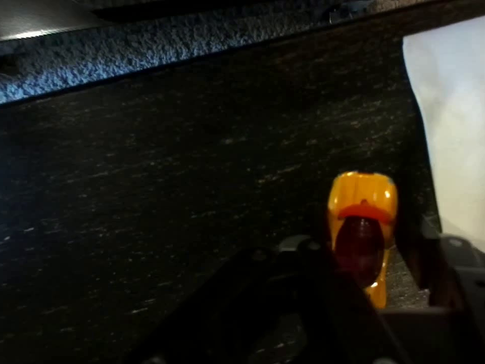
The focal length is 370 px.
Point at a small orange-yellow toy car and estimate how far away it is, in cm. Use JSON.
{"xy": [362, 201], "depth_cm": 14.8}
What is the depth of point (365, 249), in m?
0.152
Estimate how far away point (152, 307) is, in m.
0.181
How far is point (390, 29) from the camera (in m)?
0.169
